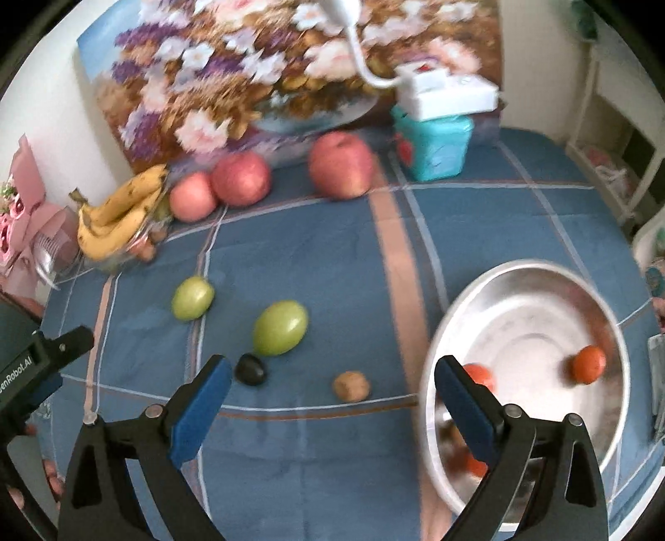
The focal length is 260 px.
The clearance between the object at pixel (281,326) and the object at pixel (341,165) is 13.2 cm.
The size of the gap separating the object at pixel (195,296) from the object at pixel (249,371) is 7.3 cm.
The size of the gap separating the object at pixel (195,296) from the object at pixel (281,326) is 7.3 cm.
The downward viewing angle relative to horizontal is 59°.
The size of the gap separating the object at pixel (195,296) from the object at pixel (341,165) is 15.4 cm.
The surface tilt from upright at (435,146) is 1°.
